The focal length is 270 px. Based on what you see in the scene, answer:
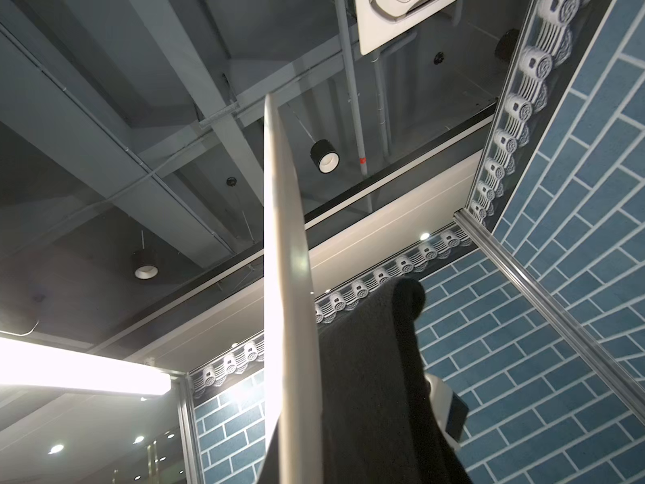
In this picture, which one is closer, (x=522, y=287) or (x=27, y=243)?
(x=522, y=287)

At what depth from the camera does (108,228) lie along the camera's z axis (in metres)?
1.899

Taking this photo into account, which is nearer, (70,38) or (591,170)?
(591,170)

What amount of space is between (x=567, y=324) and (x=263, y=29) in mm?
1983

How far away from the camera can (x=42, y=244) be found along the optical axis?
174.3 cm

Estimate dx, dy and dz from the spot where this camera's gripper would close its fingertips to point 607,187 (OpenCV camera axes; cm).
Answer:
(46.7, -13.6, 38.6)

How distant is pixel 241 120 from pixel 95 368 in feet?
5.118

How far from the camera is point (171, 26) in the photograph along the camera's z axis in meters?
1.305

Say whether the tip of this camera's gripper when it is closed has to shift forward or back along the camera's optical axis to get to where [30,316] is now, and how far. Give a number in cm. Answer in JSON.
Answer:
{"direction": "forward", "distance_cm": 29.4}

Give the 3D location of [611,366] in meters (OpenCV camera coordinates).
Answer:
(0.620, 0.251, 0.624)

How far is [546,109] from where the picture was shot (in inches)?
19.84

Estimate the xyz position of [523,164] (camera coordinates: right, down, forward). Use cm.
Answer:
(41.1, -14.8, 59.8)

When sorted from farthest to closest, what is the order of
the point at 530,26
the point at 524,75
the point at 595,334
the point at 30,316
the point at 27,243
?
the point at 27,243 → the point at 595,334 → the point at 524,75 → the point at 530,26 → the point at 30,316

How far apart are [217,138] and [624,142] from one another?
1824mm

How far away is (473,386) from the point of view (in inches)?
26.11

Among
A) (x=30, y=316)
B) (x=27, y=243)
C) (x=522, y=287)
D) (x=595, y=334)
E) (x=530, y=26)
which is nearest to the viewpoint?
(x=30, y=316)

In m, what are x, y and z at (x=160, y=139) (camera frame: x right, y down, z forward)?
(-1.002, -0.585, 1.619)

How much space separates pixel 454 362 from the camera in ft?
2.270

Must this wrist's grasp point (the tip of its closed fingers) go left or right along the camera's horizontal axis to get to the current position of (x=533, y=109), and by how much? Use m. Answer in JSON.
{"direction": "right", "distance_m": 0.380}

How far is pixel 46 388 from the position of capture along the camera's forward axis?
0.461 m

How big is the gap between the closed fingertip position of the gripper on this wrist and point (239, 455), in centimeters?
80.8

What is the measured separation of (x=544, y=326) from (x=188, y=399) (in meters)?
0.985

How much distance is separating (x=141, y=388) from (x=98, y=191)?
1.520 m

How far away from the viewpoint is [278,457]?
0.192 feet

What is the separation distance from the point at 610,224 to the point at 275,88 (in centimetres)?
170.0

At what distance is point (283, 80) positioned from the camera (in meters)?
1.716

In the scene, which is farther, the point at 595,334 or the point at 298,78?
the point at 298,78
